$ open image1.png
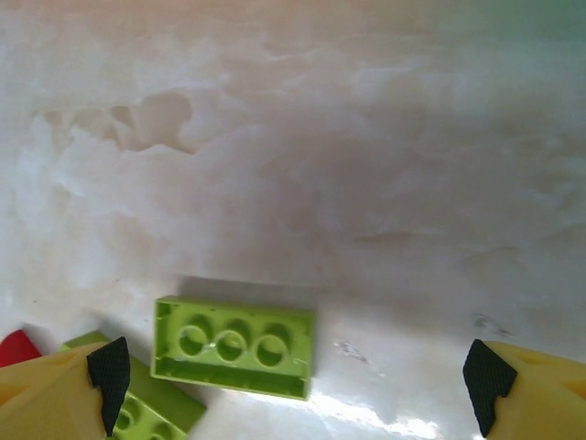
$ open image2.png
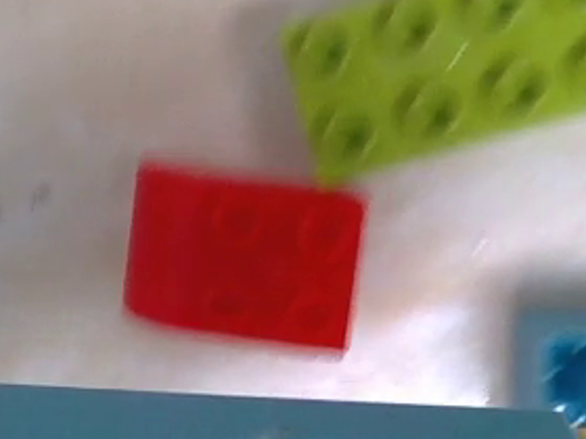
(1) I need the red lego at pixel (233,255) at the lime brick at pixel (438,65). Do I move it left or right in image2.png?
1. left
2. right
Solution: 2
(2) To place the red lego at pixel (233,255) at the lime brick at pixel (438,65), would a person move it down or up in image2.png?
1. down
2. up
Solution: 2
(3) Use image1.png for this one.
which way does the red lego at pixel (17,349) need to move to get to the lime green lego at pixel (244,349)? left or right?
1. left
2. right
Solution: 2
